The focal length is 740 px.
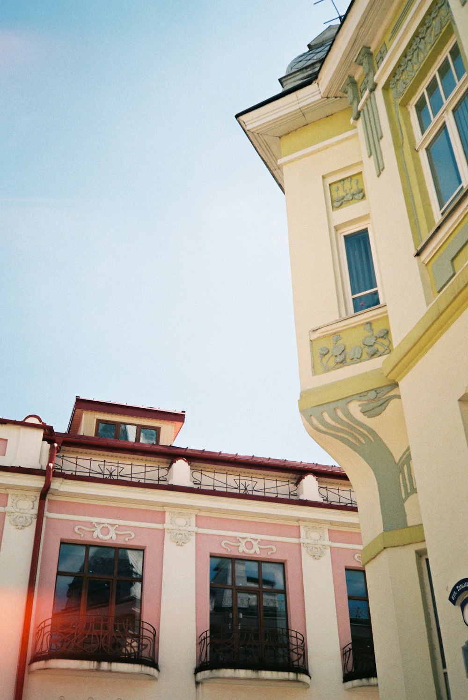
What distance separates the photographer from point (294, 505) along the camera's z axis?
18156mm

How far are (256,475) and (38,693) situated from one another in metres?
7.12

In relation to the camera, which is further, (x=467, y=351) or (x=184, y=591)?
(x=184, y=591)

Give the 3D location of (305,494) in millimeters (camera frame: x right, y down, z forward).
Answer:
(1798, 3620, 18578)

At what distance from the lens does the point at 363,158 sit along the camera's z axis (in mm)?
10867

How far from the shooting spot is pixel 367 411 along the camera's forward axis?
30.9ft

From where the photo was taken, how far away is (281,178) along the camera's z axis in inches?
550

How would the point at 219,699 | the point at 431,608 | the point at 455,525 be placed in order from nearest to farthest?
the point at 455,525 < the point at 431,608 < the point at 219,699

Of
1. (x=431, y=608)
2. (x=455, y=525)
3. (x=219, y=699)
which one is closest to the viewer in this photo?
(x=455, y=525)

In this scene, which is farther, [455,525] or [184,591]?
[184,591]

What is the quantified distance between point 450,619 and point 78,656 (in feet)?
31.7

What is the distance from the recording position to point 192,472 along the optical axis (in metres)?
18.3

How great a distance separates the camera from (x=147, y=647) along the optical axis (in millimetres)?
15383

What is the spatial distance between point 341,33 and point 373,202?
9.19 feet

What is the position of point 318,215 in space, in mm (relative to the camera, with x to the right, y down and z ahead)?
(1321, -2095, 11539)

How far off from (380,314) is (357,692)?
10127 millimetres

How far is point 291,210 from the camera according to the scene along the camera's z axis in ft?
39.3

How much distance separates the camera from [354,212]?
37.0 feet

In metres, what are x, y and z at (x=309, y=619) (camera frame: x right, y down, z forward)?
(1.72, 6.15, 16.97)

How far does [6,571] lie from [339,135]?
10.8 meters

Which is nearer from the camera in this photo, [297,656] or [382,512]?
[382,512]

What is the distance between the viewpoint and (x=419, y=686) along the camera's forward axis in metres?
8.05

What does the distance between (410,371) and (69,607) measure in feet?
34.3
